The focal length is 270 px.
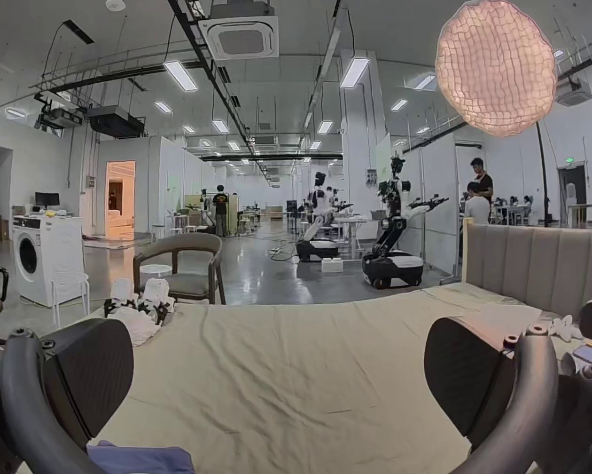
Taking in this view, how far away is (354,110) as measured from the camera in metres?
6.266

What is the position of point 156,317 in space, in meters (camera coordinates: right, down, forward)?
(-0.580, 0.365, 1.013)

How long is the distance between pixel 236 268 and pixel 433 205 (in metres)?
3.077

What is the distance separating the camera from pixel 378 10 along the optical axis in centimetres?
404.0

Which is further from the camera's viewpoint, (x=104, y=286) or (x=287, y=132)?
(x=287, y=132)

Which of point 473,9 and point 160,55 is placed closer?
point 473,9

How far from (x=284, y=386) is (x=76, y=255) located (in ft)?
8.492

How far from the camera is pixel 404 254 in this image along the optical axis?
321.9cm

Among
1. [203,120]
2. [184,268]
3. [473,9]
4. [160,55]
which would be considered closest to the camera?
[473,9]

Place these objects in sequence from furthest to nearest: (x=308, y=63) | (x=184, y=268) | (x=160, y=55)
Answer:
(x=308, y=63) → (x=160, y=55) → (x=184, y=268)

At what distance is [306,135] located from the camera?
8.208 m

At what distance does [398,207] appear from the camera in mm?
2945

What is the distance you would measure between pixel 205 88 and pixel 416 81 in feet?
21.113

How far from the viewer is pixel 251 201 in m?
7.854

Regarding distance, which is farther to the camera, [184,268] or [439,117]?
[439,117]

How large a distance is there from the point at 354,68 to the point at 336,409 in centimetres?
492.0

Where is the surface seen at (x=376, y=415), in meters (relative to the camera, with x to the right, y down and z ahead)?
(0.193, 0.434, 0.540)

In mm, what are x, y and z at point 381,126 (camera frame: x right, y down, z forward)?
(2252, -2751, 6208)

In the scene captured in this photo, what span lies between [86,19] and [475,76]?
716.7 cm

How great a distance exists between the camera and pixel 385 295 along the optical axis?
9.063ft

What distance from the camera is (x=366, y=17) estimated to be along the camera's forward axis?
4.319m

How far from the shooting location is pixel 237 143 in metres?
8.026

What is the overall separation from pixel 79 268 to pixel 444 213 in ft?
14.012
